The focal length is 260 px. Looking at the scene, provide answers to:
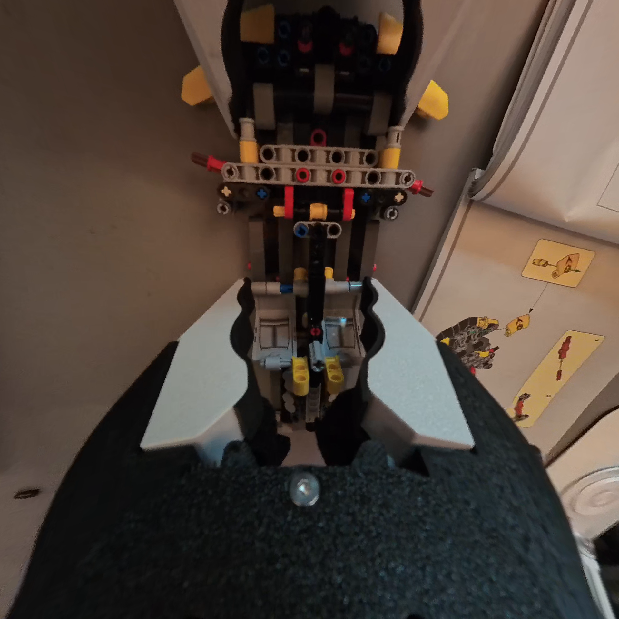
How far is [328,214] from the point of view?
125mm

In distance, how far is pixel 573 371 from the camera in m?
0.209

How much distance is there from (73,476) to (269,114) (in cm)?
13.0

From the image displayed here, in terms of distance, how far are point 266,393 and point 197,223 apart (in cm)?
12.6

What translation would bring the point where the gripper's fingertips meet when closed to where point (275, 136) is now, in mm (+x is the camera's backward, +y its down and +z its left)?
(34, -64, 15)

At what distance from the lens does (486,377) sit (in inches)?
8.13

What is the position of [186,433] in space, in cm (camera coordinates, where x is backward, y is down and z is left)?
(-6.3, 3.0, 3.0)

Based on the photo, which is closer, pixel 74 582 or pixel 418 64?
pixel 74 582

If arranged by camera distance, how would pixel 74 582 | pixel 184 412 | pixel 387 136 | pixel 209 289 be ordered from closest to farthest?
1. pixel 74 582
2. pixel 184 412
3. pixel 387 136
4. pixel 209 289

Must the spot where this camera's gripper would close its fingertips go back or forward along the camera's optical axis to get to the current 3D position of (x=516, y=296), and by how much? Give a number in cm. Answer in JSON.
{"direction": "forward", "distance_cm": 2.3}

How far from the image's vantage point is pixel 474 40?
121 millimetres

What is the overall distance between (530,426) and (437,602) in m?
0.274

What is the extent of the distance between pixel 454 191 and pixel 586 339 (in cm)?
16.1

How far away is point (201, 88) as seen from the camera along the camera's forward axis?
115 mm

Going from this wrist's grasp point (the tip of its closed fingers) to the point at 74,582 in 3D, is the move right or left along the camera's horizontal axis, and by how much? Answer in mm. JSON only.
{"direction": "left", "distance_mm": 35}

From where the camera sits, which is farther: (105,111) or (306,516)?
(105,111)

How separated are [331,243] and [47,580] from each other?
143 mm

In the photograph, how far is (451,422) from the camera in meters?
0.065

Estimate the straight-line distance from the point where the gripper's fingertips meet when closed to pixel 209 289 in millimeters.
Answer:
63

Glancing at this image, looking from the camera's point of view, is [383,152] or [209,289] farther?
[209,289]

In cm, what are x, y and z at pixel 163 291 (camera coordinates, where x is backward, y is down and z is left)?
(-16.1, -1.1, 9.0)

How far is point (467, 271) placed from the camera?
0.165 metres

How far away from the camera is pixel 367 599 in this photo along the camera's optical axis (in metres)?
0.038

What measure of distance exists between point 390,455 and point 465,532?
0.98 inches

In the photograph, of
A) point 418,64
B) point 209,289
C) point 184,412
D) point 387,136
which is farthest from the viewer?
point 209,289

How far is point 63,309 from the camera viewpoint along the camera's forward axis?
0.526 feet

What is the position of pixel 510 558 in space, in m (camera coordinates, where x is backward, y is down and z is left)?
(-0.041, 0.039, -0.032)
